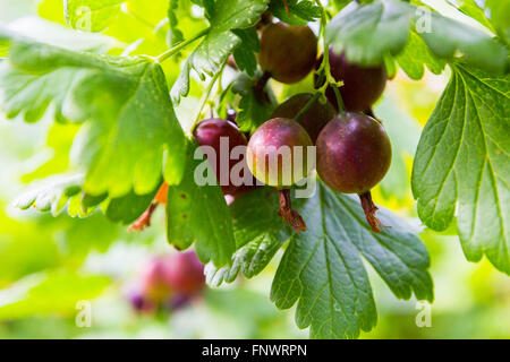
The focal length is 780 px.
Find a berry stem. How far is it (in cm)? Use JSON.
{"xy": [207, 95], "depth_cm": 19.2}
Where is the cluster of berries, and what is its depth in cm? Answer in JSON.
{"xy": [308, 127], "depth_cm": 17.9}
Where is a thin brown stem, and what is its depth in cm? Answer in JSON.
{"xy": [289, 212], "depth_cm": 17.3}
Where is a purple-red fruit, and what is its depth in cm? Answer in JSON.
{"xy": [353, 153], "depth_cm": 16.4}
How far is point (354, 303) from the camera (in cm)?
19.2
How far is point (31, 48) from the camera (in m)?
0.16
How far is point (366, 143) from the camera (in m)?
0.17
